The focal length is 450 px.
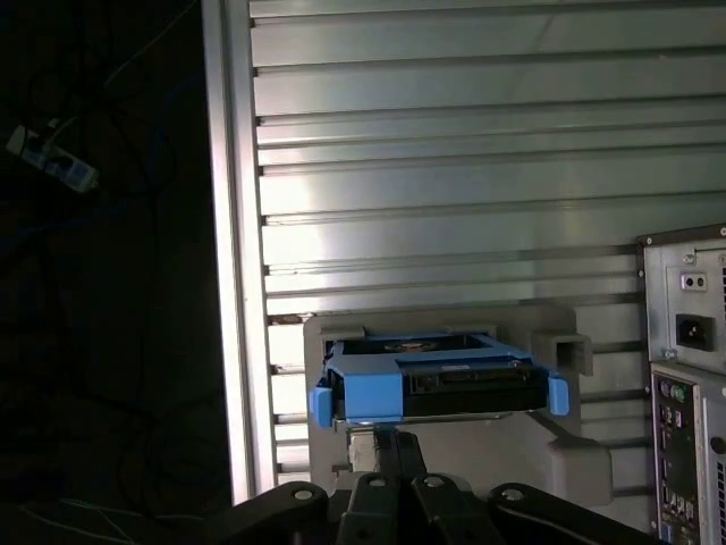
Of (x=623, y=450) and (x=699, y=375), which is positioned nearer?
(x=699, y=375)

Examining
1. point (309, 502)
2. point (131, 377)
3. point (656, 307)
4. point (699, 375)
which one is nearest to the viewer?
point (309, 502)

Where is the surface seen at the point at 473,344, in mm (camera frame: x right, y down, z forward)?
(74, 44, 299)

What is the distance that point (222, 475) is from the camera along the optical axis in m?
1.184

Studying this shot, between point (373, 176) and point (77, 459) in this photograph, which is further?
point (77, 459)

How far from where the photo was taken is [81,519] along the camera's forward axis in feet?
3.868

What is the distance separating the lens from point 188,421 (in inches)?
46.35

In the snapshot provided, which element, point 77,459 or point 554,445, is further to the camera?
point 77,459

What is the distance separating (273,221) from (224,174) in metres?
0.054

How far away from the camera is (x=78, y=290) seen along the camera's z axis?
1.159 meters

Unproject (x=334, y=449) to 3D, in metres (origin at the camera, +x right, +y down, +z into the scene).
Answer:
(-0.023, 0.132, 0.348)

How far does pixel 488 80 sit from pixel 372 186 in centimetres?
12.8

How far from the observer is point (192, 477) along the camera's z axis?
1.182 m

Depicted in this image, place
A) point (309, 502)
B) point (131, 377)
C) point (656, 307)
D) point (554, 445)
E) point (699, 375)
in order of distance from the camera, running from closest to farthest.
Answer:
point (309, 502), point (554, 445), point (699, 375), point (656, 307), point (131, 377)

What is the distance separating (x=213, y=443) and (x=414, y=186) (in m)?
1.060

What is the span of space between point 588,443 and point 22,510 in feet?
4.872

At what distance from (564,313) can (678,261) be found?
0.295 feet

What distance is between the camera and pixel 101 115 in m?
1.164

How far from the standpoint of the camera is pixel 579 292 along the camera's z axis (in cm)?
36.3

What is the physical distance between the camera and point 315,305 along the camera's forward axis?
1.177 ft

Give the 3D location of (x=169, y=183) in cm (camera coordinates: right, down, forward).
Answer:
(-50.8, -25.0, 117.4)

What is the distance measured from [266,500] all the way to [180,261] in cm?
116.8

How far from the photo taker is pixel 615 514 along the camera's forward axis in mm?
365
